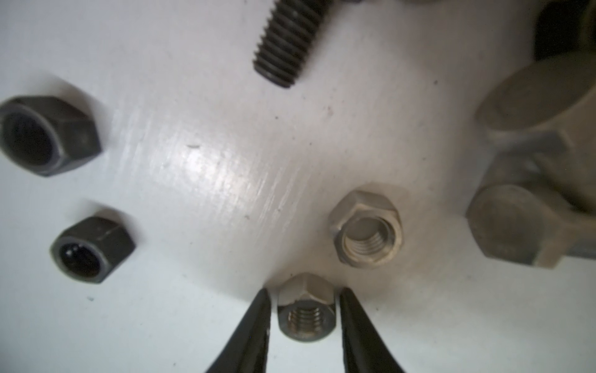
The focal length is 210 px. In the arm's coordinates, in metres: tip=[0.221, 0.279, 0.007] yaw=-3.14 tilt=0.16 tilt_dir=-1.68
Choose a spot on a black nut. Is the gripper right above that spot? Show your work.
Black nut: pixel (90, 249)
Going straight down, the gripper lands at: (301, 304)
Gap right in the picture ≈ -0.076 m
Gap up in the picture ≈ 0.034 m
Picture right, in the arm's axes = (cos(yaw), sin(yaw)) = (cos(-3.14), sin(-3.14)) = (-1.000, -0.002)
Picture up, in the arm's axes = (-sin(yaw), cos(yaw)) = (0.002, -1.000)
Move = gap right × picture right + gap up × picture up = -0.076 × (-1.000, -0.002) + 0.034 × (0.002, -1.000) = (0.076, -0.034) m
Target = tip + move = (0.221, 0.279) + (0.076, -0.034) = (0.297, 0.245) m
Length of the move = √(0.076² + (-0.034)²) = 0.083 m
Lined up (within 0.02 m)? 0.083 ≥ 0.02, so no
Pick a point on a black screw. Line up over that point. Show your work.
Black screw: pixel (296, 16)
Going straight down, the gripper lands at: (301, 304)
Gap right in the picture ≈ -0.003 m
Gap up in the picture ≈ 0.099 m
Picture right, in the arm's axes = (cos(yaw), sin(yaw)) = (cos(-3.14), sin(-3.14)) = (-1.000, -0.002)
Picture up, in the arm's axes = (-sin(yaw), cos(yaw)) = (0.002, -1.000)
Move = gap right × picture right + gap up × picture up = -0.003 × (-1.000, -0.002) + 0.099 × (0.002, -1.000) = (0.003, -0.099) m
Target = tip + move = (0.221, 0.279) + (0.003, -0.099) = (0.224, 0.180) m
Length of the move = √(0.003² + (-0.099)²) = 0.099 m
Lined up before the move (within 0.02 m)? 0.099 ≥ 0.02, so no
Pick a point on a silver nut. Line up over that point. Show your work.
Silver nut: pixel (307, 293)
Going straight down, the gripper lands at: (301, 304)
Gap right in the picture ≈ 0.002 m
Gap up in the picture ≈ 0.014 m
Picture right, in the arm's axes = (cos(yaw), sin(yaw)) = (cos(-3.14), sin(-3.14)) = (-1.000, -0.002)
Picture up, in the arm's axes = (-sin(yaw), cos(yaw)) = (0.002, -1.000)
Move = gap right × picture right + gap up × picture up = 0.002 × (-1.000, -0.002) + 0.014 × (0.002, -1.000) = (-0.002, -0.014) m
Target = tip + move = (0.221, 0.279) + (-0.002, -0.014) = (0.219, 0.265) m
Length of the move = √((-0.002)² + (-0.014)²) = 0.014 m
Lined up before the move (within 0.02 m)? 0.014 < 0.02, so yes
